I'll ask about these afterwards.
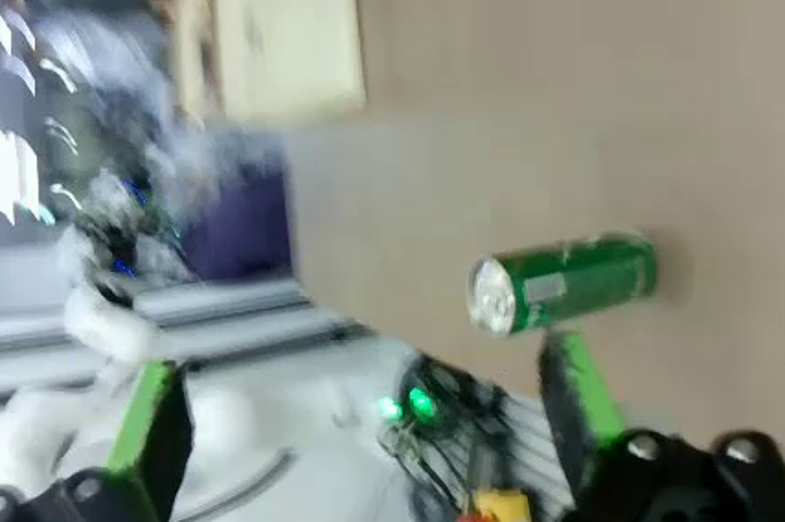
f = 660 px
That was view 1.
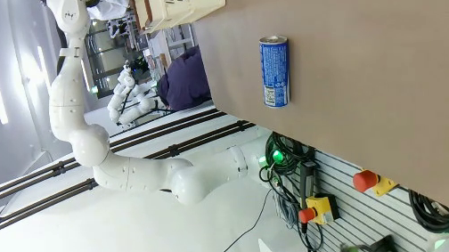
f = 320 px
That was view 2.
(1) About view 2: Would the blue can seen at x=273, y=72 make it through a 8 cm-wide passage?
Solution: Yes
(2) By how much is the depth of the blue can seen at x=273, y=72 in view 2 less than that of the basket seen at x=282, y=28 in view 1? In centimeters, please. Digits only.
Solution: 26.0
